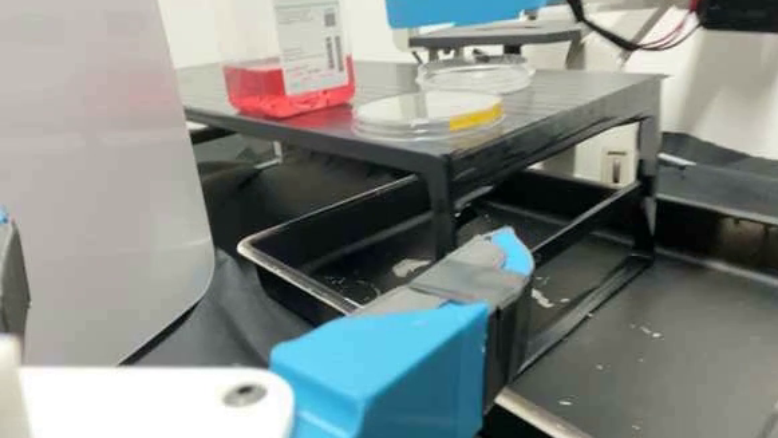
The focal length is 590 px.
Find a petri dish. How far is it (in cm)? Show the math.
Position in the image: (433, 113)
Edges: (355, 117), (502, 111)
Span in the image = √((502 − 355)² + (117 − 111)²) = 147 px
True span ≈ 8.4 cm
Distance = focal length × true span ÷ span in the image = 590 × 8.4 ÷ 147 = 33.7 cm
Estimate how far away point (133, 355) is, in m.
0.426
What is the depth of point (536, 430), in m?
0.277
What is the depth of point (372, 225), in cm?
57.6
